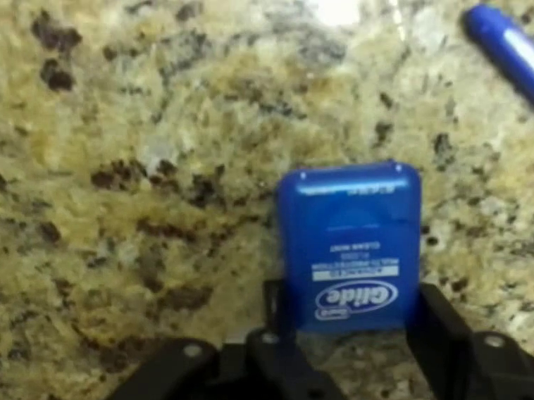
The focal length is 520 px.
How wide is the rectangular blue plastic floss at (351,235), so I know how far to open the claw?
4.0 centimetres

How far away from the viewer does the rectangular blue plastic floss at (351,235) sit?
14.8 centimetres

